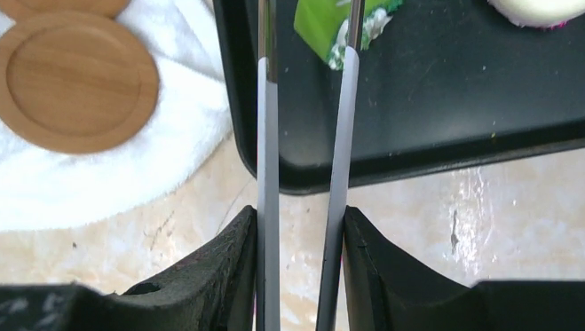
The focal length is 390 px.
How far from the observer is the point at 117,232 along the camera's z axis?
0.279 metres

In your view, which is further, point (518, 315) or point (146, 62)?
point (146, 62)

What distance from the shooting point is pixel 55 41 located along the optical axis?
23.6 cm

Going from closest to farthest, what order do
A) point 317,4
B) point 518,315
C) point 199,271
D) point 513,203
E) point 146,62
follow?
point 518,315 < point 199,271 < point 317,4 < point 513,203 < point 146,62

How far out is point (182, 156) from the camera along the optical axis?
0.829 ft

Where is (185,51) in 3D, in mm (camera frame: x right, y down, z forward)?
(-71, -76, 258)

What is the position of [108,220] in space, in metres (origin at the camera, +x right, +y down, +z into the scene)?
(-0.130, 0.039, 0.280)

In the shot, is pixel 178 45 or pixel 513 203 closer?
pixel 513 203

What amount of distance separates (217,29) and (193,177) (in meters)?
0.099

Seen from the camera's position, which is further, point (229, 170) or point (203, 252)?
point (229, 170)

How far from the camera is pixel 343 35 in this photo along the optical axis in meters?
0.208

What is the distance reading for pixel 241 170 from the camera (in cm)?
26.1

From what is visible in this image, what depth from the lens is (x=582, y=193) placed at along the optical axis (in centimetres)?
21.8

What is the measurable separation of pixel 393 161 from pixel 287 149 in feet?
0.226

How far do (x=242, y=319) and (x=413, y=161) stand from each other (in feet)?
0.502

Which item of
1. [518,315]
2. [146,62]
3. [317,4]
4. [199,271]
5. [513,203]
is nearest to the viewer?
[518,315]

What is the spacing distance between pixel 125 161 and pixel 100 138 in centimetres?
2.1

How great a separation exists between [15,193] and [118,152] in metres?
0.073

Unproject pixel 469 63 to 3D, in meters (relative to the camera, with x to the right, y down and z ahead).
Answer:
(0.110, -0.063, 0.230)

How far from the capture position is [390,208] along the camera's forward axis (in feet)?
0.791

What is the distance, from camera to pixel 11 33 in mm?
229

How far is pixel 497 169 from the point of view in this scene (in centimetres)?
22.8

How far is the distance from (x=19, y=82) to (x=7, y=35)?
0.028 metres
